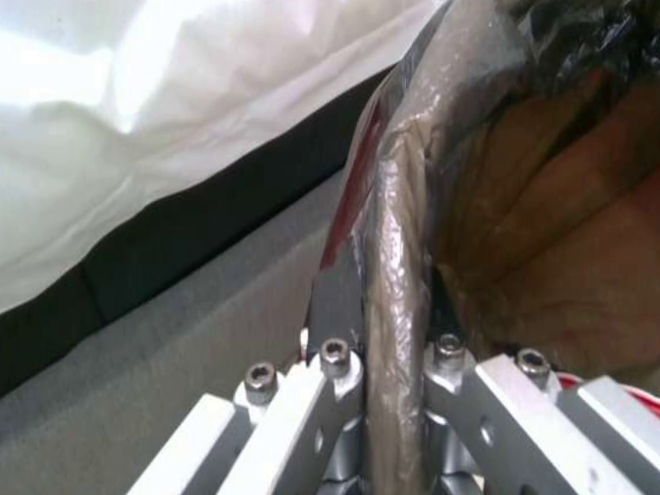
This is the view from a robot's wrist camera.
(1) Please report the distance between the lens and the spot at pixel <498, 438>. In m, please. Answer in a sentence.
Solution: The camera sees the spot at pixel <498, 438> at a depth of 0.08 m.
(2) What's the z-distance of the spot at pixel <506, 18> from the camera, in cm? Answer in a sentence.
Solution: The range from the camera to the spot at pixel <506, 18> is 13 cm.
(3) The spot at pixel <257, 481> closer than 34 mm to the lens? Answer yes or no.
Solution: no
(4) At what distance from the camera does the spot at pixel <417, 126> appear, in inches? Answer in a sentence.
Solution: Relative to the camera, the spot at pixel <417, 126> sits at a depth of 4 in.
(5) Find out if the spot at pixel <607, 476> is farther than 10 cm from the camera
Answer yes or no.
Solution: no
